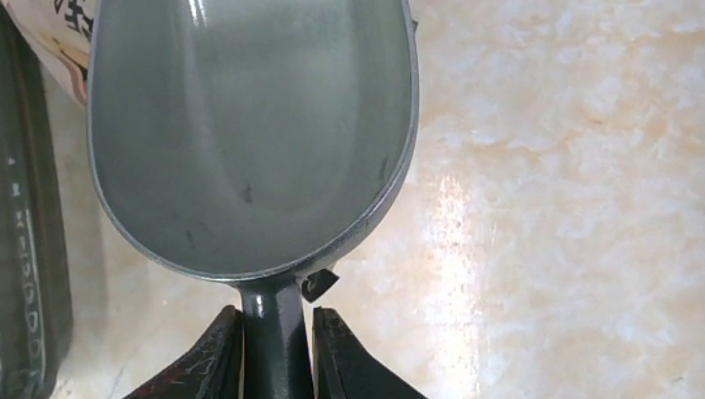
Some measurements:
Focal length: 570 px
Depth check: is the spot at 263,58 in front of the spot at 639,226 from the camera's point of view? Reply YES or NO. YES
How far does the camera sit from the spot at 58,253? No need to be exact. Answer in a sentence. The distance from the camera to the spot at 58,253 is 36cm.
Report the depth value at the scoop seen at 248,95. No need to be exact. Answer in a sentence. The range from the camera to the scoop seen at 248,95 is 16cm.
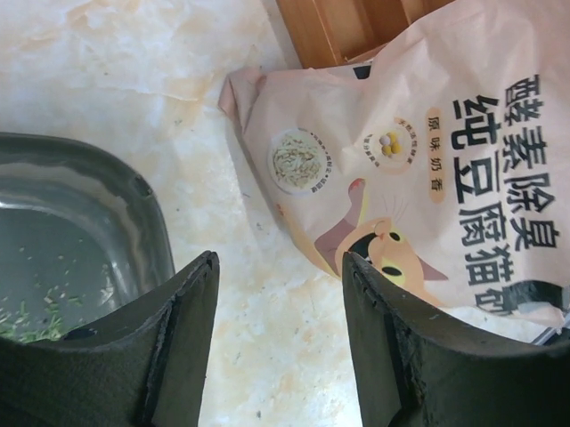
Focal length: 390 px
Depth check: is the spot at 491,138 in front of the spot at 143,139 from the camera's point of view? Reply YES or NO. YES
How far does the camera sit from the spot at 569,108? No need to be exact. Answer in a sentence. The distance from the camera to the spot at 569,108 is 19cm.
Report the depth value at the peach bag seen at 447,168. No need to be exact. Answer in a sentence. The range from the camera to the peach bag seen at 447,168 is 23cm.
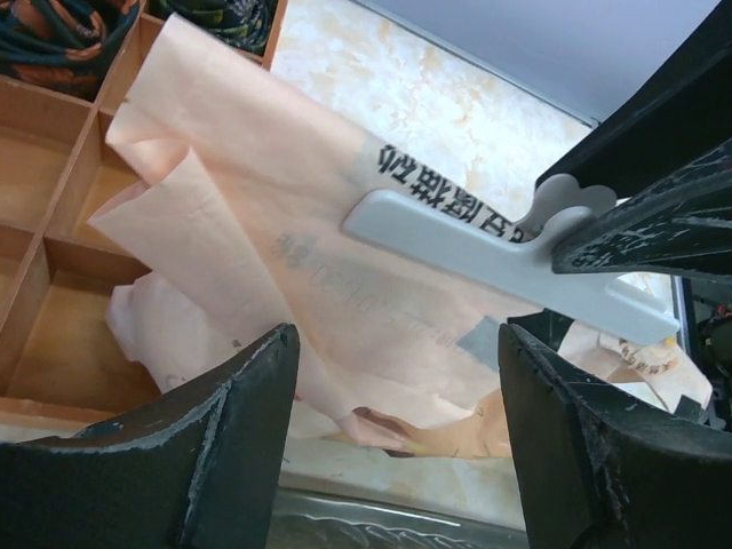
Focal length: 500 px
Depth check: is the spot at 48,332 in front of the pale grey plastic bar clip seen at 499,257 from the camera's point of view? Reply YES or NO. NO
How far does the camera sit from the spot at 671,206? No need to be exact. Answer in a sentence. The distance from the camera to the spot at 671,206 is 12cm.
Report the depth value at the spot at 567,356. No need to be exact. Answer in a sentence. The range from the camera to the spot at 567,356 is 20cm.
